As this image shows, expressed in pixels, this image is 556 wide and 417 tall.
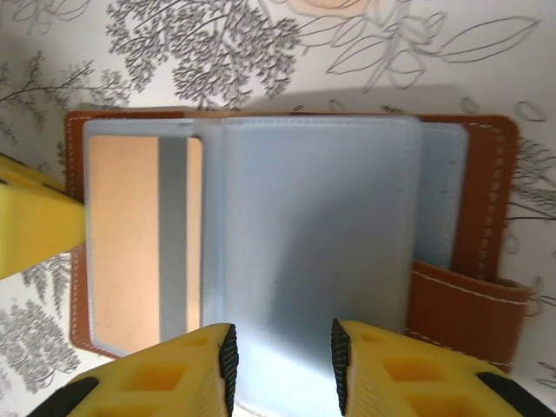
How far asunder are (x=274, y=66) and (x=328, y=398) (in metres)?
0.104

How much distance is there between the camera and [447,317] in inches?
3.45

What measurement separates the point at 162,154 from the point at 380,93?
7.3cm

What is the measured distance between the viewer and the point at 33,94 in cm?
15.5

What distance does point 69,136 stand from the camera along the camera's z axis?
5.63 inches

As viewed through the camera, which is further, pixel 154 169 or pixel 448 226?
pixel 154 169

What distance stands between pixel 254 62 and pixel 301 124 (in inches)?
1.27

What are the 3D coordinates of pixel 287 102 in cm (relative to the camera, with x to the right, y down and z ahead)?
(0.2, -3.3, 10.6)

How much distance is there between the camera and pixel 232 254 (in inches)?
4.32

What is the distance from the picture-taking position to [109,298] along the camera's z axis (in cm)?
13.9

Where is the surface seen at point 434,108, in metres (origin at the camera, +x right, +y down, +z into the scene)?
(0.041, -0.027, 0.089)

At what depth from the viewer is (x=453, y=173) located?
0.288ft

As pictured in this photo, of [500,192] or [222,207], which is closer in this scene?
[500,192]

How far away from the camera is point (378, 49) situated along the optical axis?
93 millimetres

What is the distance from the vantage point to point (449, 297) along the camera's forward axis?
0.284 ft

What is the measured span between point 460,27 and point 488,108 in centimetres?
2.2
